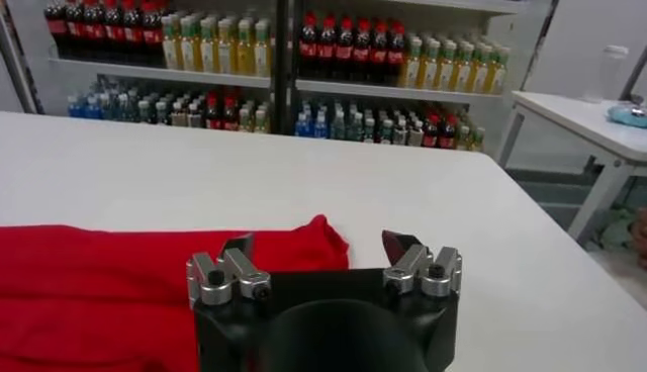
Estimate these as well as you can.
Looking at this photo, what's the depth of pixel 81,107?
A. 4.98 m
B. 2.65 m
C. 0.75 m
D. 1.41 m
Answer:
D
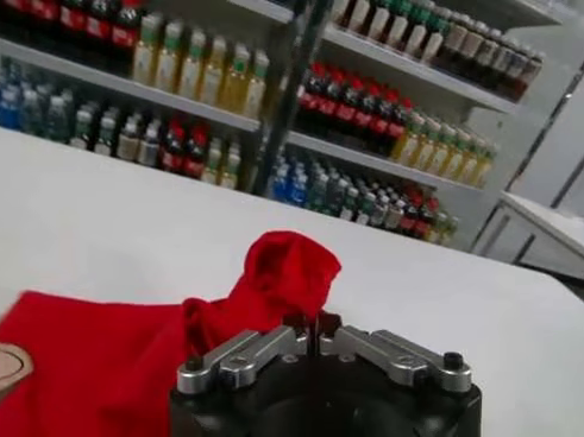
Looking at this photo, what's the depth of pixel 537,143?
A. 2.79 m
B. 1.47 m
C. 0.78 m
D. 5.29 m
Answer:
B
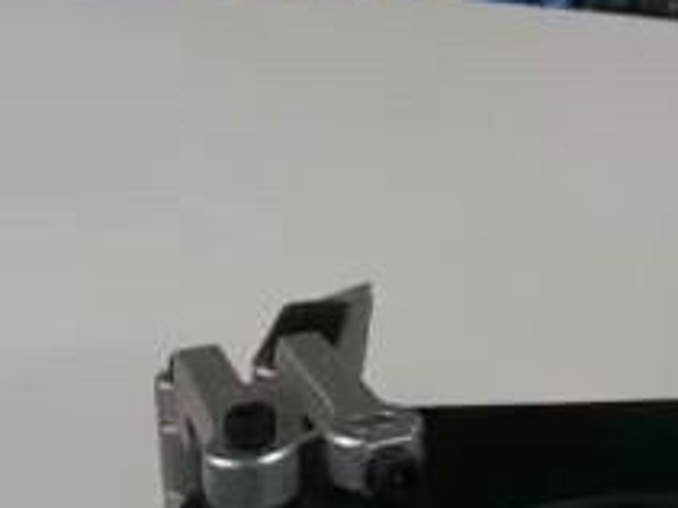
Looking at this photo, what's the depth of pixel 380,175?
A. 0.06 m
B. 0.49 m
C. 0.24 m
D. 0.12 m
Answer:
B
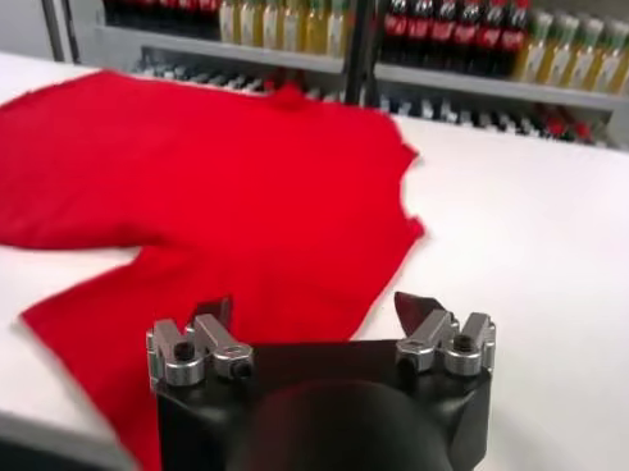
Looking at this photo, what's the depth of pixel 223,143?
A. 0.51 m
B. 0.72 m
Answer:
A
